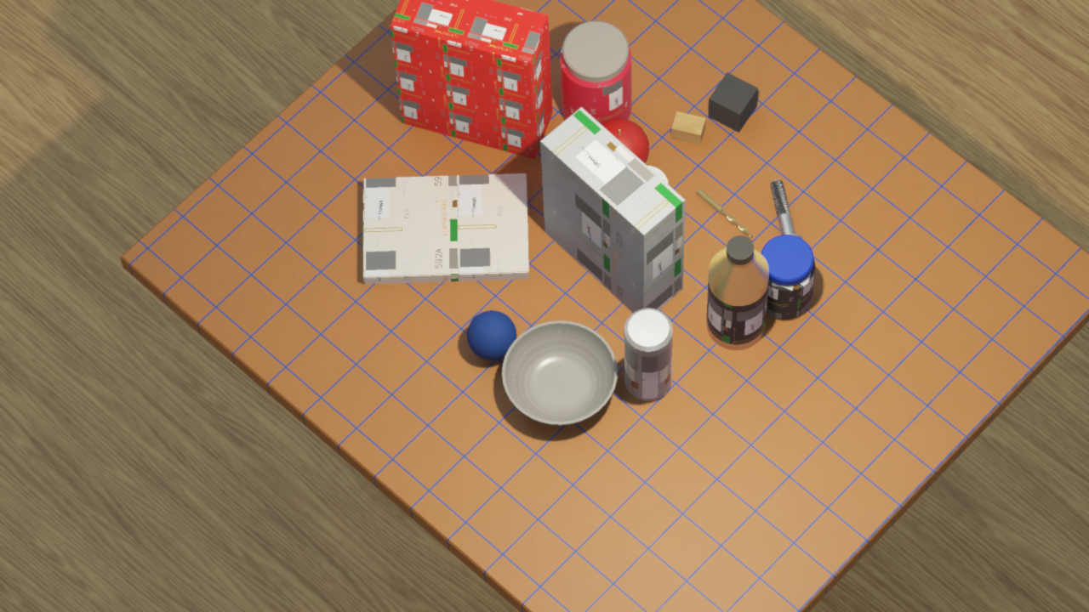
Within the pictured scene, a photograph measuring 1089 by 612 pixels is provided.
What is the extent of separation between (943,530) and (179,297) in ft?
3.946

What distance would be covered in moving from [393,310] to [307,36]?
1.141 meters

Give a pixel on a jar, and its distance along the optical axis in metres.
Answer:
(596, 72), 3.817 metres

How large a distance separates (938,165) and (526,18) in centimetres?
52.7

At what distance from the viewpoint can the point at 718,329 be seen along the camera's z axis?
3775 millimetres

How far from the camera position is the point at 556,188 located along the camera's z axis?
12.307 feet

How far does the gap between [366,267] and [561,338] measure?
0.242m

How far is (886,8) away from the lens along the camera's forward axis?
4891 mm

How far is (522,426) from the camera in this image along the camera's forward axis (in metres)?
3.769

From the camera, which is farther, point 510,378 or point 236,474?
point 236,474

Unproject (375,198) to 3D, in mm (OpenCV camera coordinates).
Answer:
(-196, -125, 3887)

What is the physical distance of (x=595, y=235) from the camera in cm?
375.7

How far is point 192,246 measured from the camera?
388.4 cm

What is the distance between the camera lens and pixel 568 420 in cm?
375.3

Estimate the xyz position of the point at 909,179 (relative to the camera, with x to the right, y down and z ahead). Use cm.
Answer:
(42.4, -14.7, 390.1)

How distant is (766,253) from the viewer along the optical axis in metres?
3.753

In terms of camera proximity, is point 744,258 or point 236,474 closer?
point 744,258
